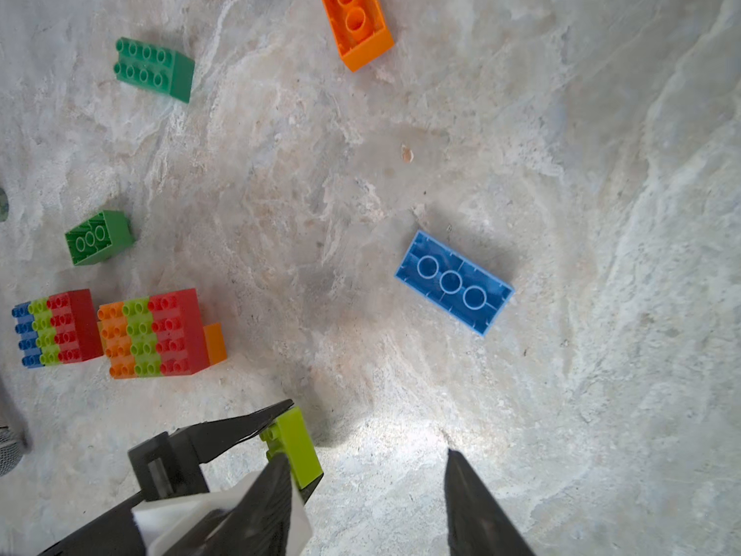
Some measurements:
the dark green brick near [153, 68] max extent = 3 inches.
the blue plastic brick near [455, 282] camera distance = 8 inches.
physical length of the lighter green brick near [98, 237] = 3 inches.
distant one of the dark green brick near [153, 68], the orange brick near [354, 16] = The dark green brick.
